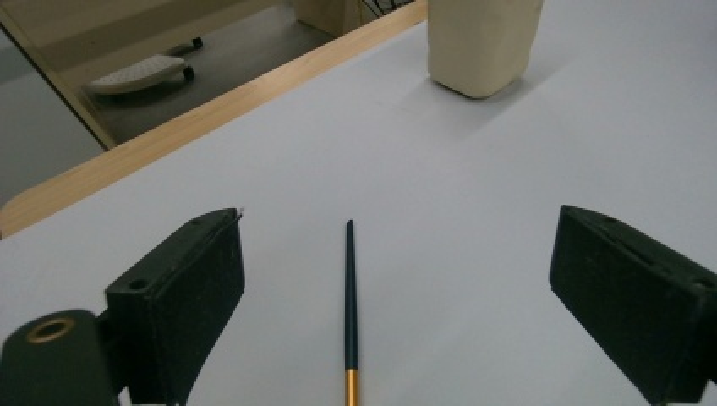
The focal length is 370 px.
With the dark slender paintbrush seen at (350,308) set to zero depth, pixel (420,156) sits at 89 mm.
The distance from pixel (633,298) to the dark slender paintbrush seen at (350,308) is 172 mm.
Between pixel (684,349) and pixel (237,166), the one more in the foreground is pixel (684,349).
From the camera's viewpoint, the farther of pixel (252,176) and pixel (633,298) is pixel (252,176).
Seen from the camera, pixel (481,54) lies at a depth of 317 mm.
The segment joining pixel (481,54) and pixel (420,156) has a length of 103 mm.
